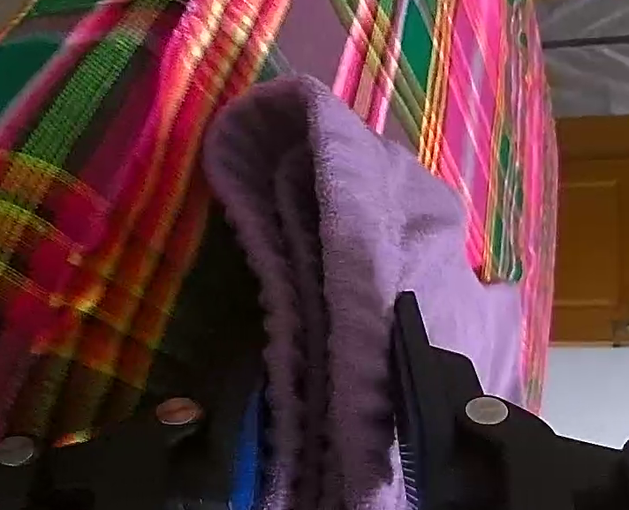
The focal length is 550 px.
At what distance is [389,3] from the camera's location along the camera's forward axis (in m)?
0.210

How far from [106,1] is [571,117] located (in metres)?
2.364

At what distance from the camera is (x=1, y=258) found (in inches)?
3.36

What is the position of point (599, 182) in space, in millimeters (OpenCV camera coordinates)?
(1078, -246, 1855)

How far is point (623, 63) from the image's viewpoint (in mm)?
1796

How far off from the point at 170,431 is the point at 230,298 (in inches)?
2.22

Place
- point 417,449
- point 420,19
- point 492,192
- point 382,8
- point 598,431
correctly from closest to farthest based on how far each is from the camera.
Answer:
point 417,449 < point 382,8 < point 420,19 < point 492,192 < point 598,431

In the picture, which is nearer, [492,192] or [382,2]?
[382,2]

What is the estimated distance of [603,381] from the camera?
161.1 centimetres

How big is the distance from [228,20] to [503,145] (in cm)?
35.7

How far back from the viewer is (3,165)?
0.304 ft

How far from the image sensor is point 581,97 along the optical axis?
202.4cm

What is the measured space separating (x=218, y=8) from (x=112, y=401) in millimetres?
92

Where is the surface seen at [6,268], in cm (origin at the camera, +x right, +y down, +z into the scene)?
(-5.4, 0.4, 8.5)

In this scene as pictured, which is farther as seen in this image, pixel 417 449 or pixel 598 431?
pixel 598 431

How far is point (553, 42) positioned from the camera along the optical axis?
72.49 inches

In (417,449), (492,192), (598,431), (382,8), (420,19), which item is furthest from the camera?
(598,431)

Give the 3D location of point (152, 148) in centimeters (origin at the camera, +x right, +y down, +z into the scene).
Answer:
(-3.3, -2.1, 10.6)

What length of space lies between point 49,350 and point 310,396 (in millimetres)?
50

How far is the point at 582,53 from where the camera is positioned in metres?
1.838

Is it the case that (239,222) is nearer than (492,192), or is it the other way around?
(239,222)

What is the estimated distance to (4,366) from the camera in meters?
0.081

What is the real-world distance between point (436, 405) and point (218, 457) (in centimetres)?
3.6
